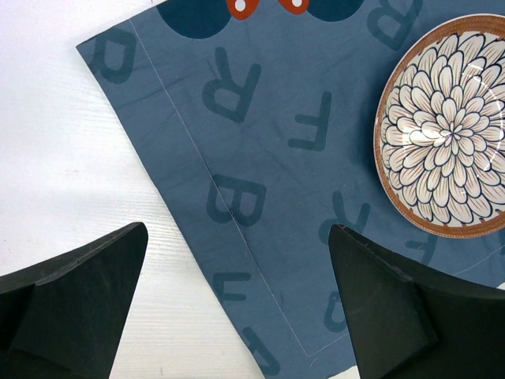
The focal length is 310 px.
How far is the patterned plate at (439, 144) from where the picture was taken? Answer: 12.2 inches from the camera.
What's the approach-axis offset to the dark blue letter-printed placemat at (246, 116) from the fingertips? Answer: 6.1 inches forward.
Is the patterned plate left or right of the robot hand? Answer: Right.
